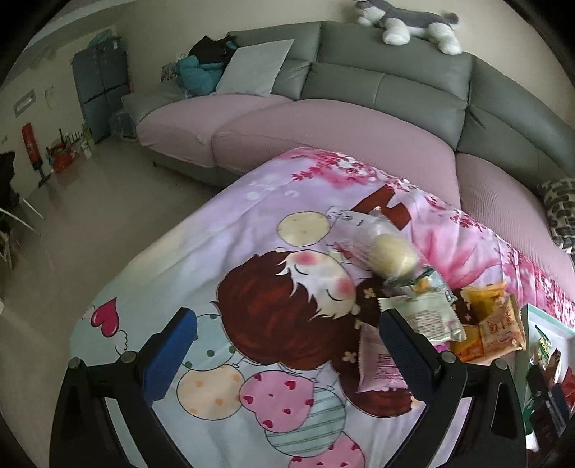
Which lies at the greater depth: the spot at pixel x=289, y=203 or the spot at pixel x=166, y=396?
The spot at pixel x=289, y=203, by depth.
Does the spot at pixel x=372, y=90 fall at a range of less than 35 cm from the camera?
nope
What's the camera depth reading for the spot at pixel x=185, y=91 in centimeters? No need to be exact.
The spot at pixel x=185, y=91 sits about 104 cm away.
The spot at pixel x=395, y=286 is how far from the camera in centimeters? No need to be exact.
About 21 cm from the camera.
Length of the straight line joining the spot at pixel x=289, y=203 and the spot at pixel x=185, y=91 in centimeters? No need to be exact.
Just about 134 cm.
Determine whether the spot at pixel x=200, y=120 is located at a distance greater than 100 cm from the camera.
nope
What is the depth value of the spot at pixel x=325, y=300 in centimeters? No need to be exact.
It's about 22 cm away.
